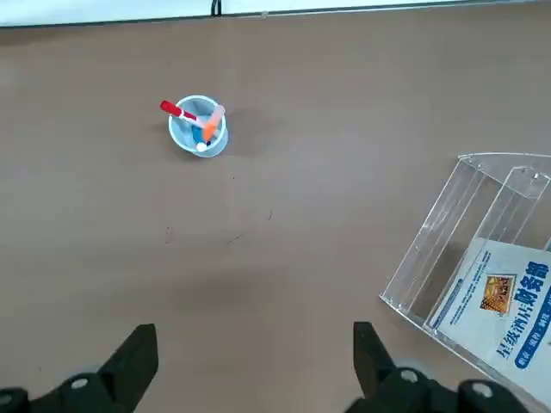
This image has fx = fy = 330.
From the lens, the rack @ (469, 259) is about 55 centimetres away.
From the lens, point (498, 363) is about 43 centimetres away.
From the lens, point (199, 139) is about 57 centimetres away.
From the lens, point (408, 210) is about 64 centimetres away.
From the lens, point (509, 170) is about 64 centimetres away.
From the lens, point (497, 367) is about 43 centimetres away.
